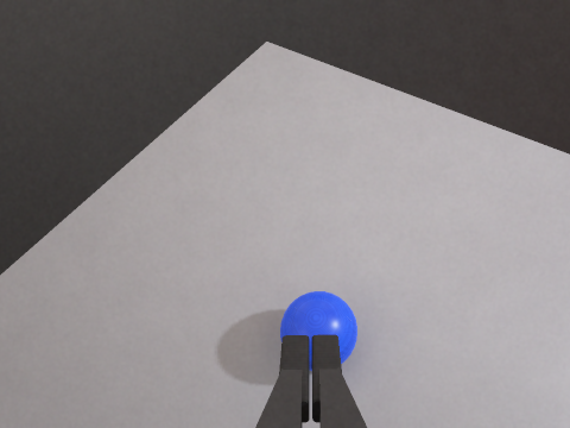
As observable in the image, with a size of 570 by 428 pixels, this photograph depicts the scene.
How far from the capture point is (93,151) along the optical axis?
1.581 metres

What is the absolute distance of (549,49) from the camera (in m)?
1.561

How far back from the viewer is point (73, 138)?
1635 mm

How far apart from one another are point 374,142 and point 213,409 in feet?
1.126

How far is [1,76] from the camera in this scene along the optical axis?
75.51 inches

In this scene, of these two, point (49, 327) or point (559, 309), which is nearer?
point (559, 309)

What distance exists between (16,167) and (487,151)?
1.654 metres

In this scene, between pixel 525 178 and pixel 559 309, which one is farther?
pixel 525 178

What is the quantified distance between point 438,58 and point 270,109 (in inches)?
52.35

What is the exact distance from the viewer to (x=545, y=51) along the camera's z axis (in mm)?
1556

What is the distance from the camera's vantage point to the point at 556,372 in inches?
13.14

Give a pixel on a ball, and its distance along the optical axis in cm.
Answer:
(321,321), 32.3 cm

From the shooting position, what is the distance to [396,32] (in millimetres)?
1743

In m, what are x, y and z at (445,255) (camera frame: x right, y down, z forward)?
(0.166, 0.042, 0.408)

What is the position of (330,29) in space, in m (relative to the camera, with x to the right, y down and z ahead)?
(0.209, -0.824, 1.815)

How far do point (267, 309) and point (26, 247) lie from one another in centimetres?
125.7

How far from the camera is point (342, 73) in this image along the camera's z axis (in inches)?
22.97
